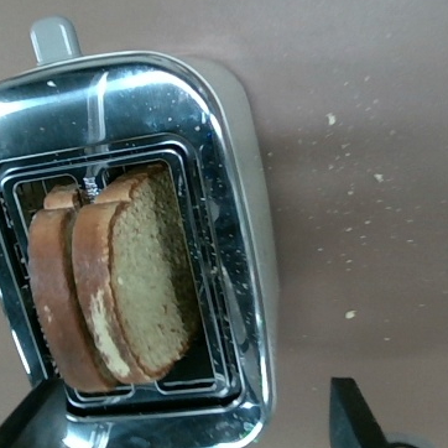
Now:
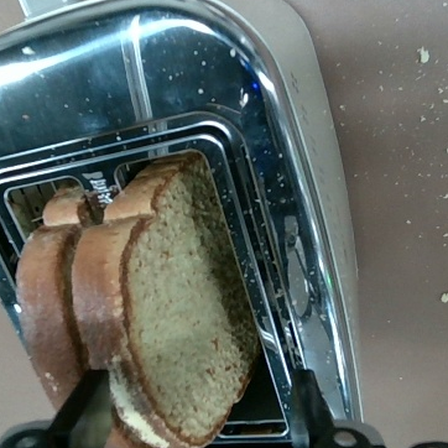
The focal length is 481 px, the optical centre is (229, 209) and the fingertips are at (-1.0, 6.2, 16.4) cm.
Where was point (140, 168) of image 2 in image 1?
[119, 174]
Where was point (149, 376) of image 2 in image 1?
[120, 310]
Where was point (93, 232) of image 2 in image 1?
[88, 207]
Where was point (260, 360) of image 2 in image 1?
[196, 335]
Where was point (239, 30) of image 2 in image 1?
[198, 83]
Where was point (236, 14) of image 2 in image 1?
[196, 72]
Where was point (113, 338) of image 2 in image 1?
[99, 277]
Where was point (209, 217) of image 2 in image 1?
[166, 215]
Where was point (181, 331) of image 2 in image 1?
[142, 289]
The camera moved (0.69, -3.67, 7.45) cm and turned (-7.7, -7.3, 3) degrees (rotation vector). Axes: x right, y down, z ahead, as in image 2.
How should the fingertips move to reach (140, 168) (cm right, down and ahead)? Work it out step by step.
Match in image 1: (119, 174)
Lens distortion: small
Without the rotation = (119, 174) rotated by (7.7, 7.3, -3) degrees = (177, 114)
Parallax in y = 114 - 168 = -54 px
Pixels from centre = 114 - 209 = -95 px
Depth = (focal length * move down - pixels from centre * move ahead) / parallax = (481 * (-3.67) - (-95) * 7.45) / (-54) = (-1765.27 - (-707.75)) / (-54) = -1057.52 / (-54) = 19.6 cm
Right of the camera = (x - centre x) * depth / focal length = (140 - 229) * 19.6 / 481 = -3.6 cm
Down from the camera = (y - centre y) * depth / focal length = (168 - 209) * 19.6 / 481 = -1.7 cm
Offset = (right, down, depth) - fingertips = (-3.6, -1.7, 19.6) - (-1.0, 6.2, 16.4) = (-2.6, -7.9, 3.2) cm
Between the fingers? no
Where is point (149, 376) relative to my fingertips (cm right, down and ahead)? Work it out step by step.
Match in image 1: (120, 310)
Lens distortion: small
Without the rotation = (120, 310) rotated by (7.7, 7.3, -3) degrees = (188, 246)
Parallax in y = 246 - 376 = -130 px
Pixels from centre = 246 - 209 = 37 px
Depth = (focal length * move down - pixels from centre * move ahead) / parallax = (481 * (-3.67) - 37 * 7.45) / (-130) = (-1765.27 - 275.65) / (-130) = -2040.92 / (-130) = 15.7 cm
Right of the camera = (x - centre x) * depth / focal length = (149 - 229) * 15.7 / 481 = -2.6 cm
Down from the camera = (y - centre y) * depth / focal length = (376 - 209) * 15.7 / 481 = 5.5 cm
Offset = (right, down, depth) - fingertips = (-2.6, 5.5, 15.7) - (-1.0, 6.2, 16.4) = (-1.6, -0.7, -0.7) cm
Between the fingers? yes
